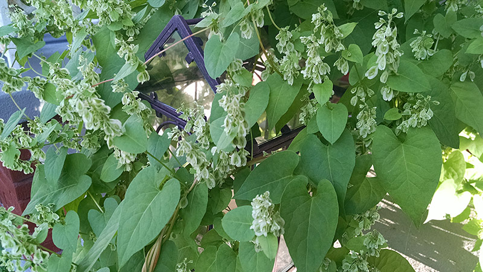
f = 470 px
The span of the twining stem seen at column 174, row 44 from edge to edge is 2 mm.
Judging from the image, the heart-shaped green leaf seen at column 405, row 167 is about 85 mm long.
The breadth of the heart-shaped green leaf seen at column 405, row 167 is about 54 mm.
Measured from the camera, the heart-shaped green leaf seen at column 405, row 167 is 395 mm away.
